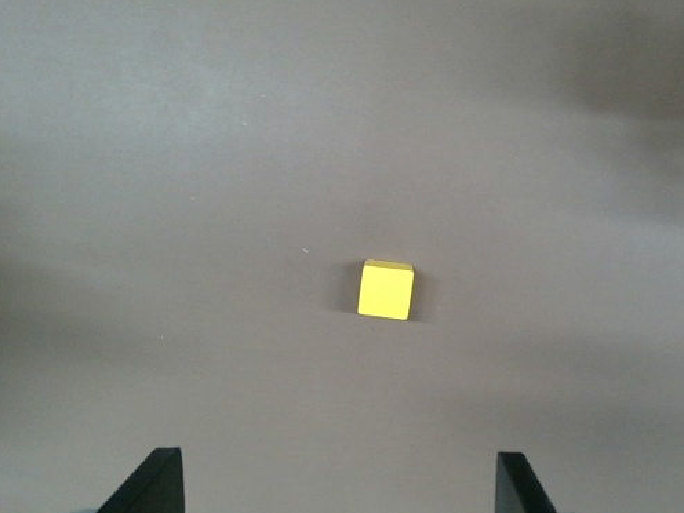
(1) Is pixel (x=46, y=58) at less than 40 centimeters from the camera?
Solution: Nope.
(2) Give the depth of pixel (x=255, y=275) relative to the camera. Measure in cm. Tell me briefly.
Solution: Depth: 58.4 centimeters.
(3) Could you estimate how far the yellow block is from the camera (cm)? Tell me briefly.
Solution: Estimated at 51.9 centimeters.
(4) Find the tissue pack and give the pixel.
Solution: I can't find the tissue pack in this picture.
